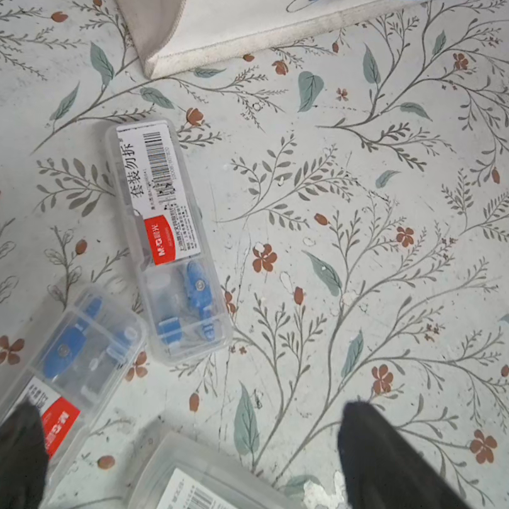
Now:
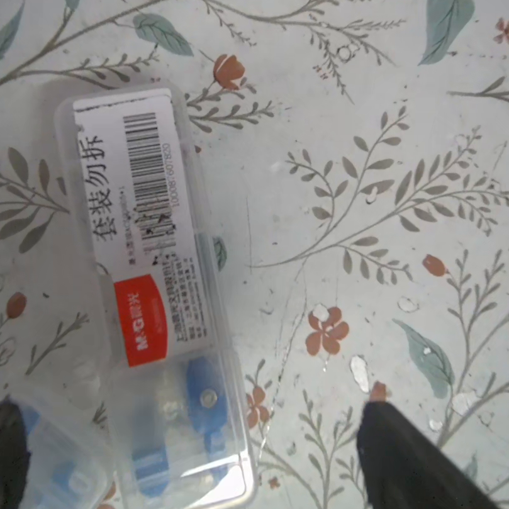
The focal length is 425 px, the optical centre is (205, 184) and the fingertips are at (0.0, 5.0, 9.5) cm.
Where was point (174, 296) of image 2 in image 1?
[177, 226]
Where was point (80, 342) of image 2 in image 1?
[120, 267]
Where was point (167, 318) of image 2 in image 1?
[174, 238]
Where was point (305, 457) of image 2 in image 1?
[259, 333]
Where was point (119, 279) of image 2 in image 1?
[146, 217]
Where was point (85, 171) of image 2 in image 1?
[124, 161]
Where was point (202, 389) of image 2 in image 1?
[196, 280]
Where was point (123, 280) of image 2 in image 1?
[149, 218]
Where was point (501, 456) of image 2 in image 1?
[376, 330]
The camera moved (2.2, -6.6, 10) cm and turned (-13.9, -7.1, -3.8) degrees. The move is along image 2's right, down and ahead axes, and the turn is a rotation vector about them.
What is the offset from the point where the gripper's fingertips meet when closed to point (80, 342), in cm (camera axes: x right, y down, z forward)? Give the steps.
Same point in image 1: (120, 267)
Lens distortion: small
With the camera's turn undone = (120, 267) rotated by (13.9, 7.1, 3.8) degrees = (173, 158)
Disparity in y = 158 - 342 = -184 px
Pixels from centre = 158 - 184 = -26 px
Depth = (focal length * move down - pixels from centre * move ahead) / disparity = (425 * (-6.6) - (-26) * 10) / (-184) = (-2805 - (-260)) / (-184) = -2545 / (-184) = 13.8 cm
Right of the camera ~ -4.0 cm
Down from the camera ~ 4.8 cm
Offset = (right, down, depth) - fingertips = (-4.0, 4.8, 13.8) - (0.0, 5.0, 9.5) = (-4.0, -0.2, 4.3) cm
Between the fingers? no
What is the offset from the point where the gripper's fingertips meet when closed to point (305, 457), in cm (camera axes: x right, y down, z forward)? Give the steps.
Same point in image 1: (259, 333)
Lens distortion: small
With the camera's turn undone = (259, 333) rotated by (13.9, 7.1, 3.8) degrees = (303, 231)
Disparity in y = 231 - 457 = -226 px
Pixels from centre = 231 - 184 = 47 px
Depth = (focal length * move down - pixels from centre * move ahead) / disparity = (425 * (-6.6) - 47 * 10) / (-226) = (-2805 - 470) / (-226) = -3275 / (-226) = 14.5 cm
Right of the camera ~ 3.4 cm
Down from the camera ~ 8.8 cm
Offset = (right, down, depth) - fingertips = (3.4, 8.8, 14.5) - (0.0, 5.0, 9.5) = (3.4, 3.8, 5.0) cm
Between the fingers? no
